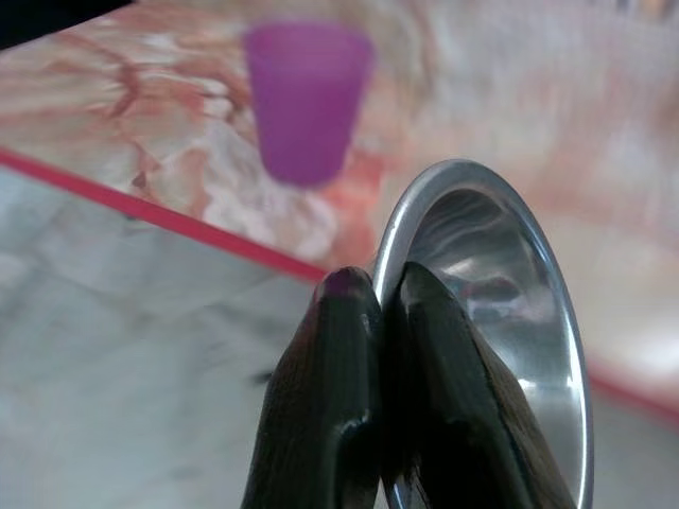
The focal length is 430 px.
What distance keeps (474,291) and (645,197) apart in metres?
0.238

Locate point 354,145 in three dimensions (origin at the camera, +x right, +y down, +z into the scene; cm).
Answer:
(0.9, -7.7, 30.7)

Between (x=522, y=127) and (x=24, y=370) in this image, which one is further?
(x=24, y=370)

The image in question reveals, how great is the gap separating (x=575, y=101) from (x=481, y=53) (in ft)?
0.385

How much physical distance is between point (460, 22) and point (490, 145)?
298 millimetres

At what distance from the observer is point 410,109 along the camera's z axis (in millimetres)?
358

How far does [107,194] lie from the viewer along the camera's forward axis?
0.804ft

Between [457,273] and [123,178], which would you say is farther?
[123,178]

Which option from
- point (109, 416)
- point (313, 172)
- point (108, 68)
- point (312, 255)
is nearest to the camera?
point (312, 255)

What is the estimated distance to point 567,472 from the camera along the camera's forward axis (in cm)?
14.7

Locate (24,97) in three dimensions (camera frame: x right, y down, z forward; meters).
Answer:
(-0.220, -0.109, 0.298)

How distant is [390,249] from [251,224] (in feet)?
0.520

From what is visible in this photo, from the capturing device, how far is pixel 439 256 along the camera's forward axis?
0.150m

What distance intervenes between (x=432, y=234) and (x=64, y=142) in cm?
24.4

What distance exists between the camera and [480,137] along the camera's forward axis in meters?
0.341

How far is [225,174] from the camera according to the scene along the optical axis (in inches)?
10.38

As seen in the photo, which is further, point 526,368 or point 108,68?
point 108,68

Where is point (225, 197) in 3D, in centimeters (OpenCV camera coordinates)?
(-6.7, -3.2, 24.9)

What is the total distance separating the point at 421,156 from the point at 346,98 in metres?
0.093

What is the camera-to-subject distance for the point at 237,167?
0.270 m

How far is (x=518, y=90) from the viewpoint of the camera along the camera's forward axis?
41.8 centimetres

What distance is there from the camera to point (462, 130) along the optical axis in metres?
0.344

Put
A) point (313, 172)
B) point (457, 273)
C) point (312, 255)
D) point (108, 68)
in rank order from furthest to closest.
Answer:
1. point (108, 68)
2. point (313, 172)
3. point (312, 255)
4. point (457, 273)
